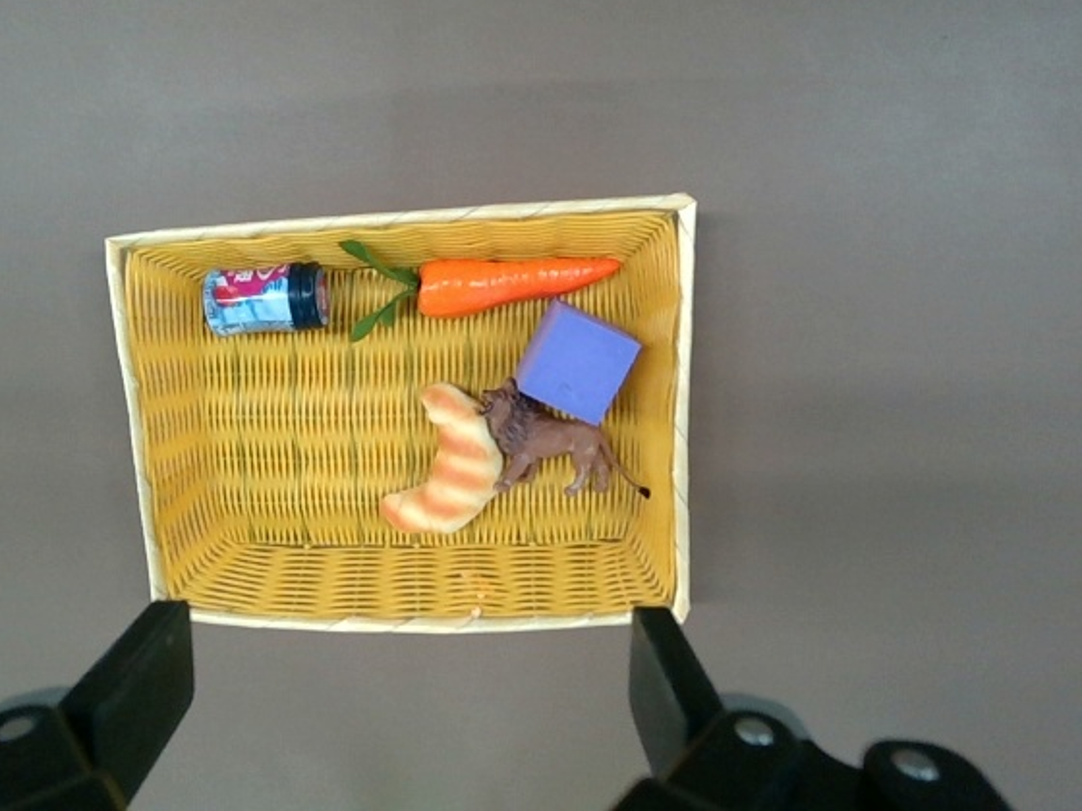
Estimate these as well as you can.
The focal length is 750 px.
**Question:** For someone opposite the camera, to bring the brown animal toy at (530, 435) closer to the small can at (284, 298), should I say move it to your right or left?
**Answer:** right

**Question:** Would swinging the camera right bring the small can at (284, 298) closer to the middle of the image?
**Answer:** no

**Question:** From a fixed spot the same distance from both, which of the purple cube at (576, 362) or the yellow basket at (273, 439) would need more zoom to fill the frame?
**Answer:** the purple cube

